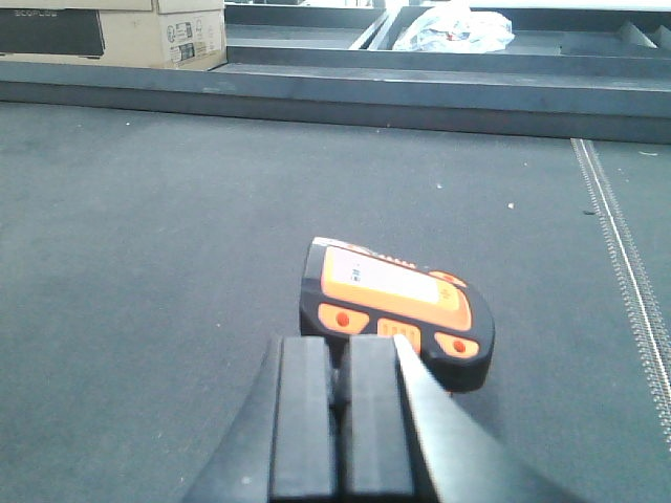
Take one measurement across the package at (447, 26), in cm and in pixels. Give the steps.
Physical size ≈ 28.5 cm
Endpoints: (410, 26), (511, 26)
Size in the image = 511 - 410 = 101 px
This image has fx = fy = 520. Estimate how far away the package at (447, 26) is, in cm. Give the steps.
Depth = focal length · physical size / size in the image = 520 · 28.5 / 101 = 146.7 cm
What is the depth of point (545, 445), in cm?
37.5
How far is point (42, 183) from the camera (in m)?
0.735
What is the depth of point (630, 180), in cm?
67.7
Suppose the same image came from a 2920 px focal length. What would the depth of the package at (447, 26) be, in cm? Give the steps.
Depth = focal length · physical size / size in the image = 2920 · 28.5 / 101 = 824.0 cm
